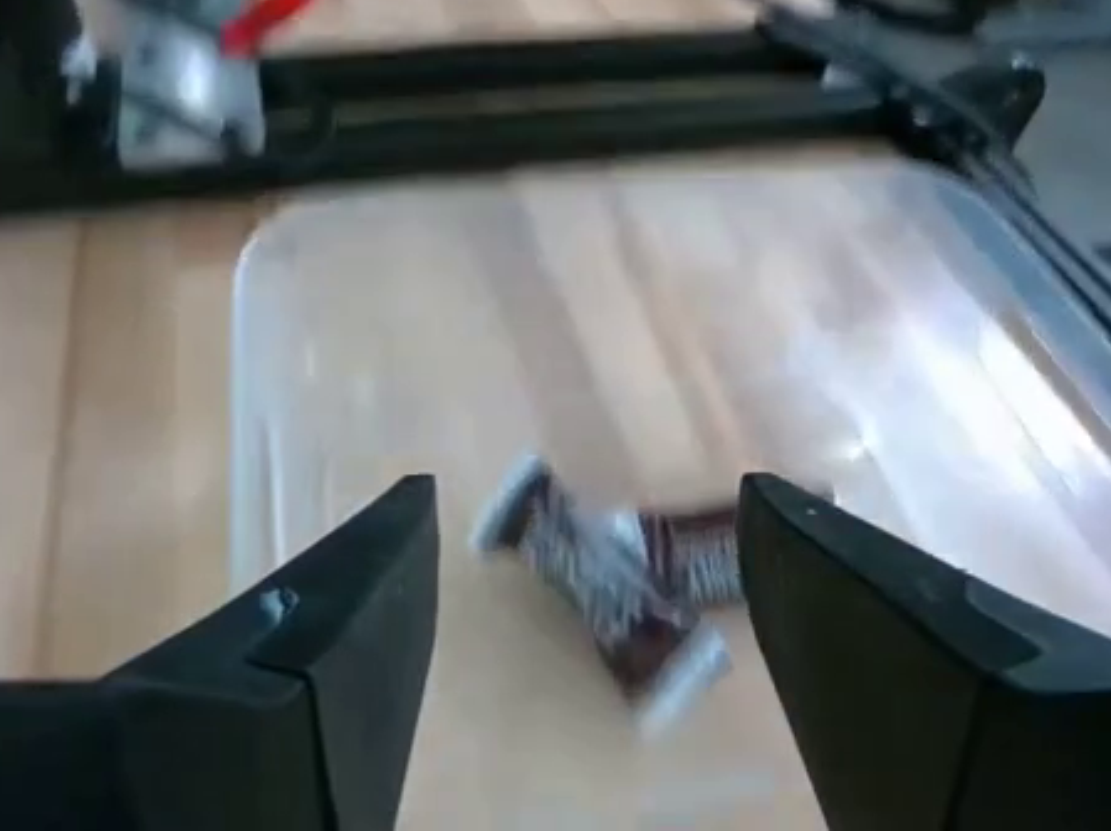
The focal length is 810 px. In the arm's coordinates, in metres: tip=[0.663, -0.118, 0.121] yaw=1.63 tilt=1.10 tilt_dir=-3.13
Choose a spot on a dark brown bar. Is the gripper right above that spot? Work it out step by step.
Dark brown bar: at (612, 572)
Where the gripper would land: (537, 764)
Offset right in the image ≈ 0.018 m
Offset up in the image ≈ 0.042 m
Image right, in the arm's axes = (cos(yaw), sin(yaw)) = (cos(1.63), sin(1.63)) = (-0.059, 0.998)
Image up, in the arm's axes = (-sin(yaw), cos(yaw)) = (-0.998, -0.059)
Move = offset right · image right + offset up · image up = 0.018 · (-0.059, 0.998) + 0.042 · (-0.998, -0.059) = (-0.043, 0.015) m
New position = tip + move = (0.663, -0.118) + (-0.043, 0.015) = (0.620, -0.103) m
Distance to move = √((-0.043)² + 0.015²) = 0.046 m
Lined up (within 0.02 m)? 0.046 ≥ 0.02, so no
